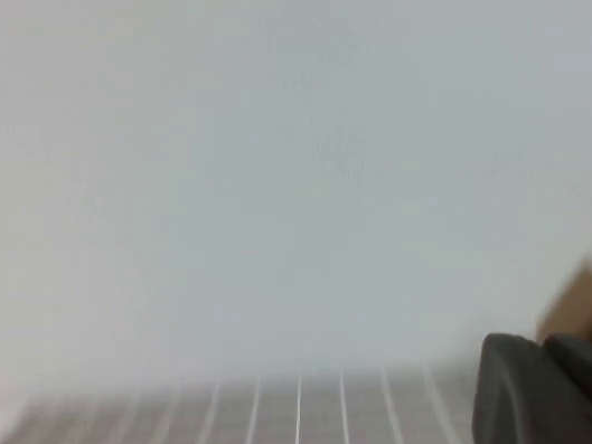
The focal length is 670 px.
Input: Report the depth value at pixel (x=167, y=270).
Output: 71.6cm.
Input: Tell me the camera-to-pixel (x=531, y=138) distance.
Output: 67.2cm.
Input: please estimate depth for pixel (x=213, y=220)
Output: 69.8cm.
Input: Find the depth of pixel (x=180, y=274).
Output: 71.8cm.
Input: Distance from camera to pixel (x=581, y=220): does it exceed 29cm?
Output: Yes.
